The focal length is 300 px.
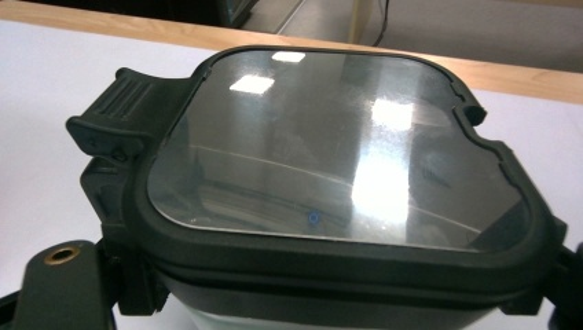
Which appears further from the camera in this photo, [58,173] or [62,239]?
[58,173]

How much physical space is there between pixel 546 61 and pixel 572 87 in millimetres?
1489

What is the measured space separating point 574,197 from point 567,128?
0.060 meters

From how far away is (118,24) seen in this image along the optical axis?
0.372 meters

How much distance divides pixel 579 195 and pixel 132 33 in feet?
1.424

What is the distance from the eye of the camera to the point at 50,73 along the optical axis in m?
0.270

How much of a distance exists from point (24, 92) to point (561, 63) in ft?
6.049

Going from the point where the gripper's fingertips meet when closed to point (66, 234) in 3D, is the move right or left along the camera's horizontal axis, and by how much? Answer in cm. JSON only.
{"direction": "left", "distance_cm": 13.5}

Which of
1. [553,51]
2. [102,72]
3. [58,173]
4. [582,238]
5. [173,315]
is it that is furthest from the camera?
[553,51]

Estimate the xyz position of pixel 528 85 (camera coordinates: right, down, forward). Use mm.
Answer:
(209, -69, 260)

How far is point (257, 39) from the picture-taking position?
1.095 feet

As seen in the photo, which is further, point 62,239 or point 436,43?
point 436,43

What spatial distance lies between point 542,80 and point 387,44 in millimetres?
1396

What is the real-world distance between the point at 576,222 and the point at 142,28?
438 mm

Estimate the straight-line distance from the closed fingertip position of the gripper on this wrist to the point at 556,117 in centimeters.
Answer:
20.3

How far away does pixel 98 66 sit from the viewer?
0.275m

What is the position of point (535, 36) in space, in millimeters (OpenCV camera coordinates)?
(1222, -641, 1483)

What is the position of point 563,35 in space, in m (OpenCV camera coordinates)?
(1.347, -0.642, 1.473)

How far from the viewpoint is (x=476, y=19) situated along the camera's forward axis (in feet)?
5.316

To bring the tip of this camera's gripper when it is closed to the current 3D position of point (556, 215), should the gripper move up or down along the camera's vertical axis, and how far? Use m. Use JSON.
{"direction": "down", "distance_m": 0.021}

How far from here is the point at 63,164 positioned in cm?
20.0

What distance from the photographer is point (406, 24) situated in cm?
164.0

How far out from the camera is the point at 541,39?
4.798ft

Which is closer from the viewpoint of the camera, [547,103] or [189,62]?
[547,103]

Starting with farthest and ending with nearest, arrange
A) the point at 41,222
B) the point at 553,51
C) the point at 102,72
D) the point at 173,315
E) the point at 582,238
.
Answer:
1. the point at 553,51
2. the point at 102,72
3. the point at 41,222
4. the point at 582,238
5. the point at 173,315

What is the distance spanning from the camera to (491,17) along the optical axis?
1631 mm

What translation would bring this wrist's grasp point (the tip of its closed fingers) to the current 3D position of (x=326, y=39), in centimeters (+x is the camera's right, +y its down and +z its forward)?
(18.5, -68.9, 150.9)
